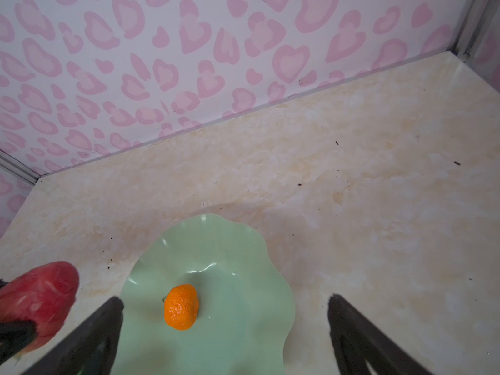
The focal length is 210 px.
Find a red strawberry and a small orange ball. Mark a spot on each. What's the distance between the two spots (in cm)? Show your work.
Red strawberry: at (36, 297), depth ≈ 14.6 cm
Small orange ball: at (182, 303), depth ≈ 25.8 cm
Gap in the image plane ≈ 10.1 cm
Depth gap = 25.8 - 14.6 = 11.2 cm
Distance = √(gap in the image plane² + depth gap²) = √(10.1² + 11.2²) = 15.1 cm
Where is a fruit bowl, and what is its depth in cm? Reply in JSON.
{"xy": [209, 253], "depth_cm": 31.0}
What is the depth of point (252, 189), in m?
0.371
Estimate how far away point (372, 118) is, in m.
0.357
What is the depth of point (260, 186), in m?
0.367
